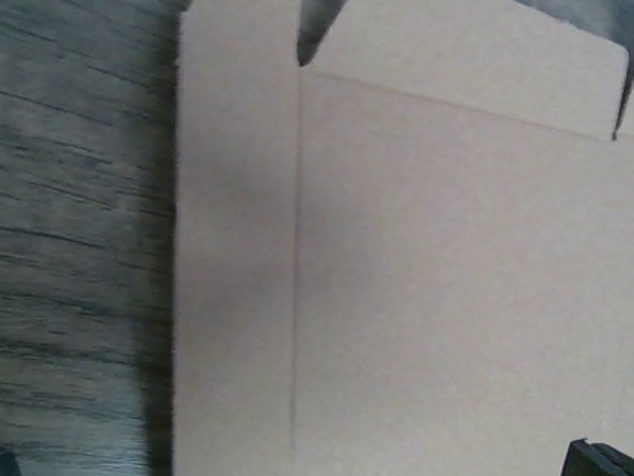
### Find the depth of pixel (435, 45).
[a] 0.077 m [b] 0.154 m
[b]

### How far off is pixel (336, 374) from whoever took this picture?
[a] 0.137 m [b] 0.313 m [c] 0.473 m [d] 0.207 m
[a]

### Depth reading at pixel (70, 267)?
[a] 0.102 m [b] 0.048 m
[a]

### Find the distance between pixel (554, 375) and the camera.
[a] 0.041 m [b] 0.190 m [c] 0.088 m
[b]

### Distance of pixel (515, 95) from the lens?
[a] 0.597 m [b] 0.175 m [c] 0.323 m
[b]

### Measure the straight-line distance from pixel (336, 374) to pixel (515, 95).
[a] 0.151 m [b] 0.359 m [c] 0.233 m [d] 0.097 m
[d]

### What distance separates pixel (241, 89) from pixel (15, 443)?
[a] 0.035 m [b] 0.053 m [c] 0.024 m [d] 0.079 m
[d]

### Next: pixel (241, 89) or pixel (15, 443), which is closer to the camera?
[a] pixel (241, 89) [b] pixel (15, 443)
[b]

